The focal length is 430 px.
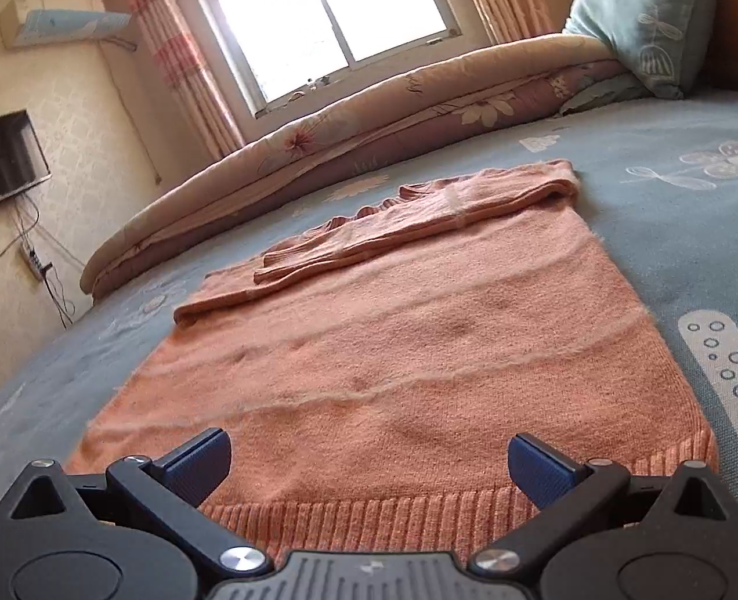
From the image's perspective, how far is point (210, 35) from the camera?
2.357 m

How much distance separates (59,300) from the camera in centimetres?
170.0

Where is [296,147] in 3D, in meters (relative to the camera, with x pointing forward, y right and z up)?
(1.073, -0.188, 0.399)

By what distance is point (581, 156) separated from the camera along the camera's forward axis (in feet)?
1.679

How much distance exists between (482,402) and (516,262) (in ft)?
0.460

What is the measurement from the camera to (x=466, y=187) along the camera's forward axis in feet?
1.592

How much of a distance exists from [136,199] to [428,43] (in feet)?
6.526

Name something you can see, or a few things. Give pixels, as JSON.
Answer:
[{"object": "air conditioner", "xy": [60, 19]}, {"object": "window", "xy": [322, 11]}]

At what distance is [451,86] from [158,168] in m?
2.317

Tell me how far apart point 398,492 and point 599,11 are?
47.22 inches

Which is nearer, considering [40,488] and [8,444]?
[40,488]

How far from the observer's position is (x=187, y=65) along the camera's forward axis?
2334 mm

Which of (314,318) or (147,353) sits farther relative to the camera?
(147,353)

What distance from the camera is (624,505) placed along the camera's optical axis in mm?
73

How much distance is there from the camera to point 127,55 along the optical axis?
2382mm

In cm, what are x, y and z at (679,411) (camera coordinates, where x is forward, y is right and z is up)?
(13.7, 12.5, -4.2)

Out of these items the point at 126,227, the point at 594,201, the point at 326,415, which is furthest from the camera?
the point at 126,227

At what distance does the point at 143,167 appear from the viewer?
2458mm
